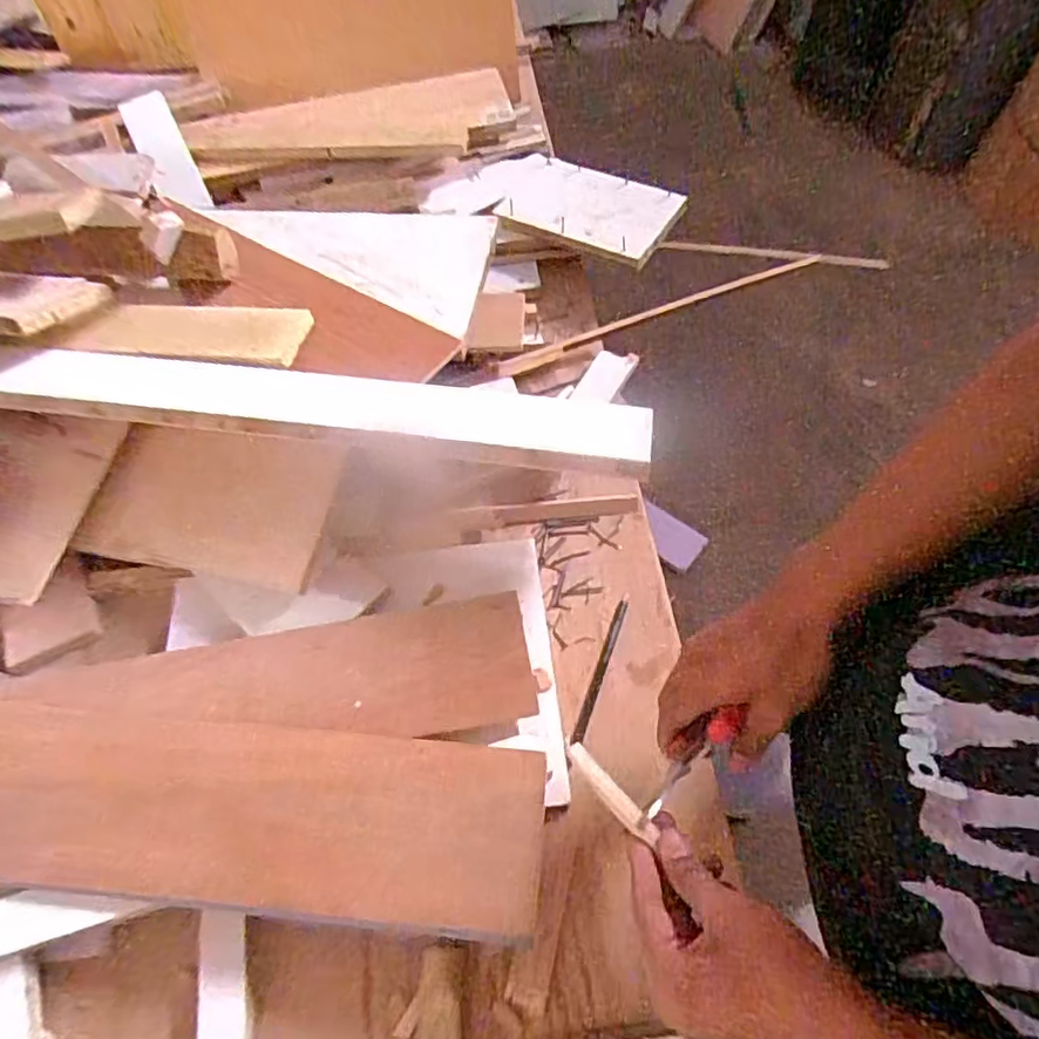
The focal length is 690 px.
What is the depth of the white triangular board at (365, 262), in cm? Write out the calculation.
Edges: (196, 212), (463, 338)
Actual span ≈ 33.4 cm
Apparent span = √((463 − 196)² + (338 − 212)²) = 295 px
Depth = focal length × actual span / apparent span = 690 × 33.4 / 295 = 78.1 cm
